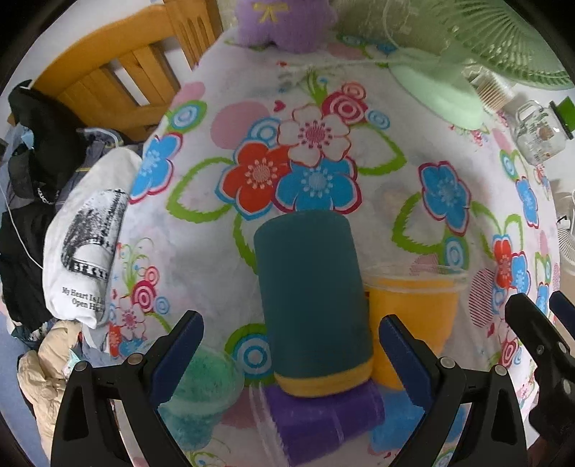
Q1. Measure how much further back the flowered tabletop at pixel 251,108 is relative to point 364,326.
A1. Looks like 75 mm.

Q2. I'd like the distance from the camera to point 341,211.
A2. The depth is 180 mm.

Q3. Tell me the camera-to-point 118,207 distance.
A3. Point 118,207 sits about 310 mm away.

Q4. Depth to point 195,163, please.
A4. About 186 mm.

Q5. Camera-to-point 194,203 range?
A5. 181 mm or so.

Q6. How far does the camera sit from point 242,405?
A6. Approximately 156 mm.

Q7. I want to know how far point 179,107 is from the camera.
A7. Looks like 197 mm.

